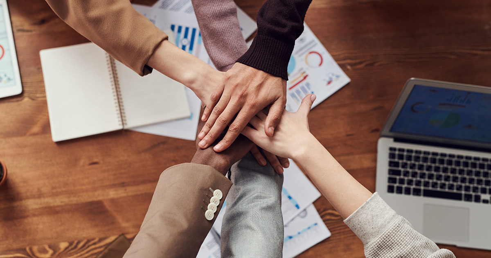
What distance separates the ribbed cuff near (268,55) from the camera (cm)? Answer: 70.0 cm
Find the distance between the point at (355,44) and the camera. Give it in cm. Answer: 88.7 cm
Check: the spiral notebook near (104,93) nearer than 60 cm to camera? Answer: No
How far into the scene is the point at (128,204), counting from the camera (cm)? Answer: 82.4 cm
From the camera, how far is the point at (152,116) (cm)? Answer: 85.0 cm
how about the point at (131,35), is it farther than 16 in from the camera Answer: Yes
